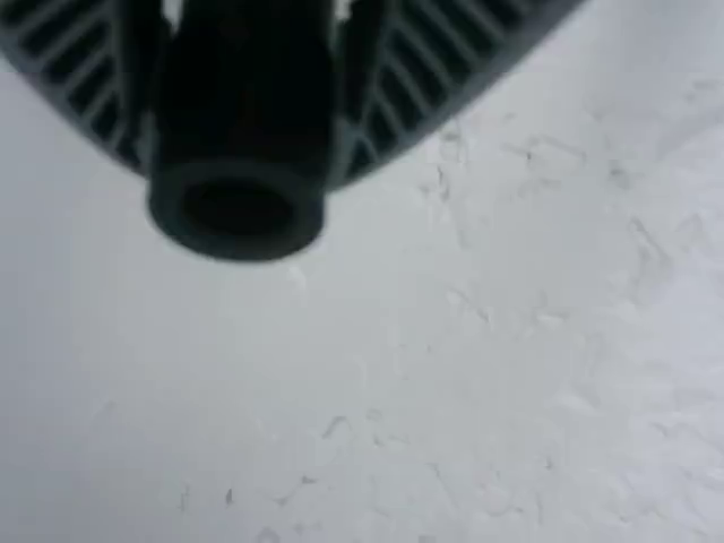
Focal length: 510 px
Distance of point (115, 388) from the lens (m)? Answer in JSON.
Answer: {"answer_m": 0.242}
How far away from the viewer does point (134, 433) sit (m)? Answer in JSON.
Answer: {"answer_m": 0.240}
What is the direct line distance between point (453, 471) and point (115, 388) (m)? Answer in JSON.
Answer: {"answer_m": 0.160}
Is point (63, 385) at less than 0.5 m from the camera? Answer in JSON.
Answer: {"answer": true}
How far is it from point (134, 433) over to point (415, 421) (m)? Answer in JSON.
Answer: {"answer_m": 0.131}
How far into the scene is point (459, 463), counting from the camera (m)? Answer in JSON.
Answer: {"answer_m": 0.233}
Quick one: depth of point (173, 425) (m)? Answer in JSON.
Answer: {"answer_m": 0.240}
